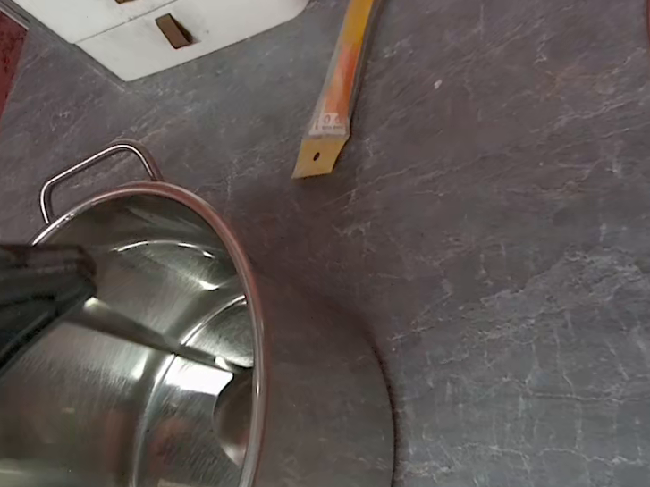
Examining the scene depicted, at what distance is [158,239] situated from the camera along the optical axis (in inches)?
16.37

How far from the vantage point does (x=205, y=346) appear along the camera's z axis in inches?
19.84

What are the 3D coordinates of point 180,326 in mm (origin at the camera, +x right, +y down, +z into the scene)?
(-122, 65, 503)

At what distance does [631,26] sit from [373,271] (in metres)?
0.24

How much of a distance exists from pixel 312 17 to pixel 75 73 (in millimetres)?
369

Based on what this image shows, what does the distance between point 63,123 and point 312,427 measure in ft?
1.98

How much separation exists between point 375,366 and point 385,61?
0.25 meters

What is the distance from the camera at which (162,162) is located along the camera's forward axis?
63.1 centimetres

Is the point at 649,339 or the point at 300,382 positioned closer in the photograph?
the point at 300,382

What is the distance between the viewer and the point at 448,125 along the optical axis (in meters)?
0.47

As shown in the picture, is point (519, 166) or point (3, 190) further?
point (3, 190)

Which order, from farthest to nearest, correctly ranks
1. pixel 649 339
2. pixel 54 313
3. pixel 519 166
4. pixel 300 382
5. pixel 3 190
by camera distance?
1. pixel 3 190
2. pixel 519 166
3. pixel 649 339
4. pixel 300 382
5. pixel 54 313

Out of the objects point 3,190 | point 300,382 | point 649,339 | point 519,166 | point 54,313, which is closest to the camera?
point 54,313

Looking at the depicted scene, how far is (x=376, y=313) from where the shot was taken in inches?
17.40

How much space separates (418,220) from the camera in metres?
0.45

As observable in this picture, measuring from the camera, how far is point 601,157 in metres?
0.40

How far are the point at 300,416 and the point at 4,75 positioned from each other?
851mm

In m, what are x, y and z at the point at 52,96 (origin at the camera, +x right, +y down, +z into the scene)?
(-0.359, -0.180, 0.795)

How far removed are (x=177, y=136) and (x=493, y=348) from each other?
39.5 centimetres

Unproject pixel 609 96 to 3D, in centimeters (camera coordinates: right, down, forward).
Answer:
(19.2, -9.2, 40.7)

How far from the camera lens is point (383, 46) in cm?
52.5

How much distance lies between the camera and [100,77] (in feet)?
2.46
